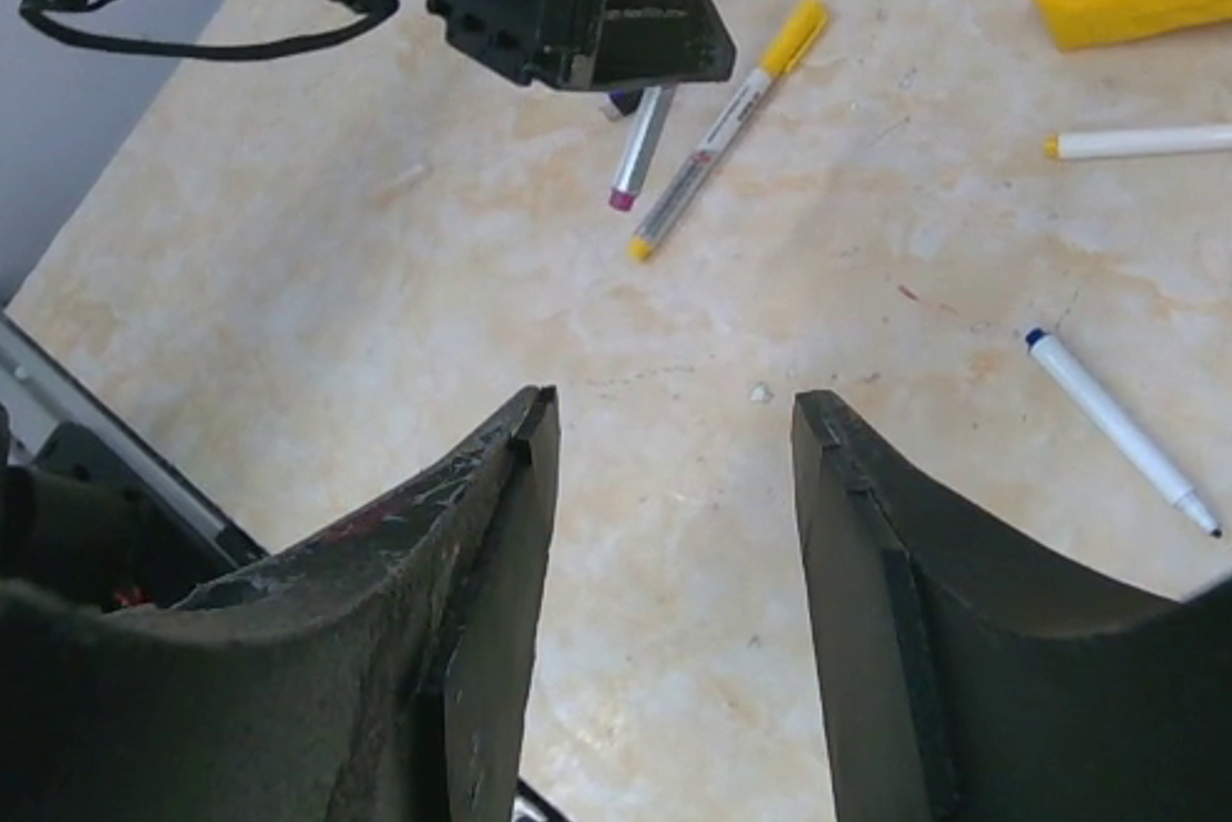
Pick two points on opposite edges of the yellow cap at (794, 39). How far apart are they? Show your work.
True size ≈ 3.9 cm
Edge pixels: (770, 74), (820, 4)
Apparent size = √((820 - 770)² + (74 - 4)²) = 86 px
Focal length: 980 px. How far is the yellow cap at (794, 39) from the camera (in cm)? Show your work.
Depth = focal length × true size / apparent size = 980 × 3.9 / 86 = 44.4 cm
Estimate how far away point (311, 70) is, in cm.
58.8
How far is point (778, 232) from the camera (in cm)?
40.1
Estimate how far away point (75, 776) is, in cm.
3.9
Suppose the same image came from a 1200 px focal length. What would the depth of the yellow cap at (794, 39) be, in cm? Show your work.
Depth = focal length × true size / apparent size = 1200 × 3.9 / 86 = 54.4 cm
